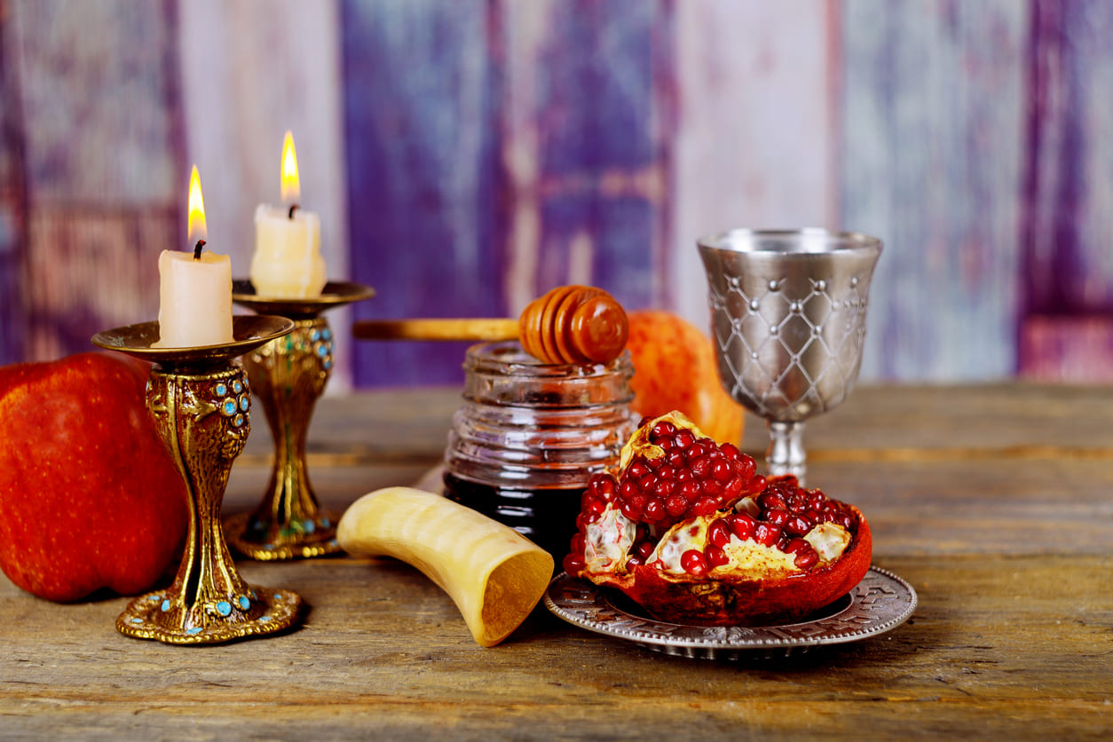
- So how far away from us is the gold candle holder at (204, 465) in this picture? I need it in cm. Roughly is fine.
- 61 cm
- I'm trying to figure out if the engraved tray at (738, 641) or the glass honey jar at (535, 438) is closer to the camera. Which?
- the engraved tray
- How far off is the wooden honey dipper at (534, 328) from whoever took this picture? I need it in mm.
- 654 mm
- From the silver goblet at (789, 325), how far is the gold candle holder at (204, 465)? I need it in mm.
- 232 mm
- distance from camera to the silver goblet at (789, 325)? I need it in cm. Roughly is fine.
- 67 cm
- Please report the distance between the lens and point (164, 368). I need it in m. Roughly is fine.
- 0.60 m
